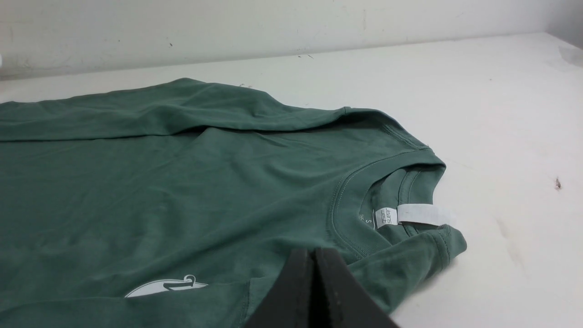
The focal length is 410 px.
the collar camera depth: 36.2 cm
sensor-to-surface at <227, 285> distance: 30.3 cm
nearer item, the surface at <526, 244> vs the surface at <104, 180>: The surface at <526, 244>
